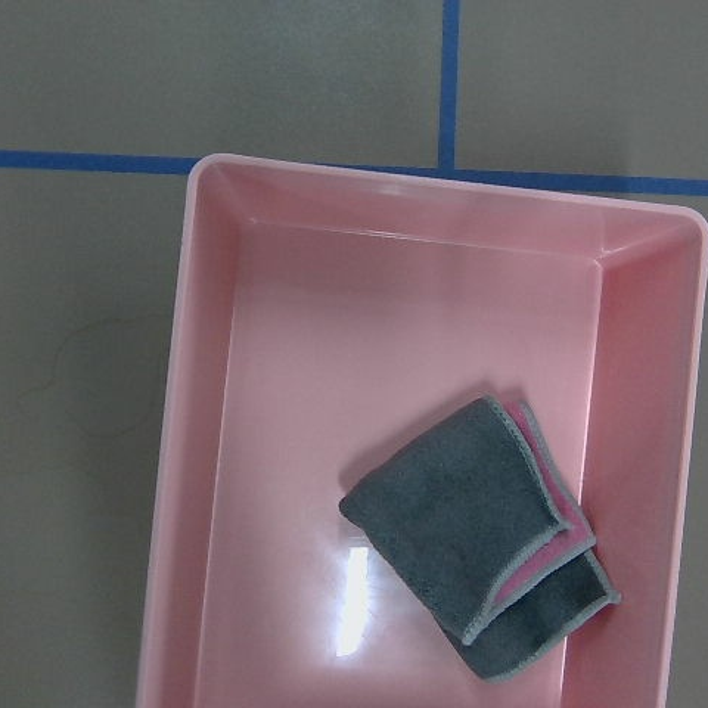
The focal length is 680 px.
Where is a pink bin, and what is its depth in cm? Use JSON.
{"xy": [353, 303], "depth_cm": 41.3}
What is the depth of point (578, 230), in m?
0.366
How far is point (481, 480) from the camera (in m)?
0.395
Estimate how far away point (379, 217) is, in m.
0.380
